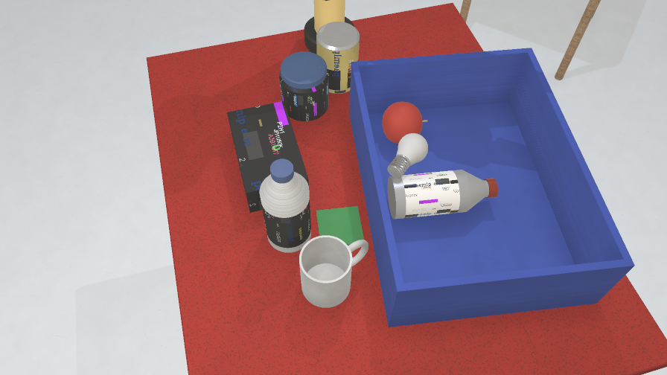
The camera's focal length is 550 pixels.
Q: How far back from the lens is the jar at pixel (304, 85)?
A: Roughly 902 millimeters.
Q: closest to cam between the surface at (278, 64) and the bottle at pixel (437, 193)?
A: Closer: the bottle at pixel (437, 193)
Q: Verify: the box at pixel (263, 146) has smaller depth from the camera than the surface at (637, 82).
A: yes
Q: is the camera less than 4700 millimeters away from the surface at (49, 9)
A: yes
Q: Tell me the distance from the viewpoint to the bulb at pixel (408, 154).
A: Looks like 822 millimeters.
